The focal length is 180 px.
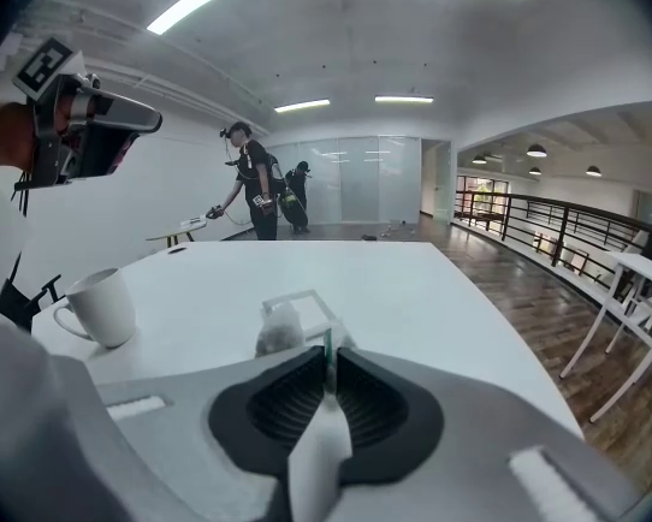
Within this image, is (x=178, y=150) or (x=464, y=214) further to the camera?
(x=464, y=214)

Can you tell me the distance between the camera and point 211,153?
2.86 meters

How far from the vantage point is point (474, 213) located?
3.62 metres

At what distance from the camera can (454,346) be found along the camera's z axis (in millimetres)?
147

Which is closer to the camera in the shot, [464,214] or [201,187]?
[201,187]

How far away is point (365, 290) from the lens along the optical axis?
0.26m

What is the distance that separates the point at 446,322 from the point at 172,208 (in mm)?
3363

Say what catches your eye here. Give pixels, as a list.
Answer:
- white cup (100, 307)

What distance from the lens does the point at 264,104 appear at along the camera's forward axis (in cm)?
277.1

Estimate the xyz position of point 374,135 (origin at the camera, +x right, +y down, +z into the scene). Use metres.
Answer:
(1.132, -2.973, 3.747)

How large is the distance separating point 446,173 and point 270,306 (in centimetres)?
535.4

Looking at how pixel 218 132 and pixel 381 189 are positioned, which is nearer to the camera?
pixel 218 132

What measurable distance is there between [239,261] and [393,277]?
1.033 ft

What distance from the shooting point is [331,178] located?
14.033 ft

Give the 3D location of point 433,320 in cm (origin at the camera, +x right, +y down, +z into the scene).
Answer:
(12.3, 6.8, 18.5)

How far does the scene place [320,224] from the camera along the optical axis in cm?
466.2

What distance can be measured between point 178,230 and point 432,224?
4.88m

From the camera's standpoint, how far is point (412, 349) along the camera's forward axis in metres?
0.15
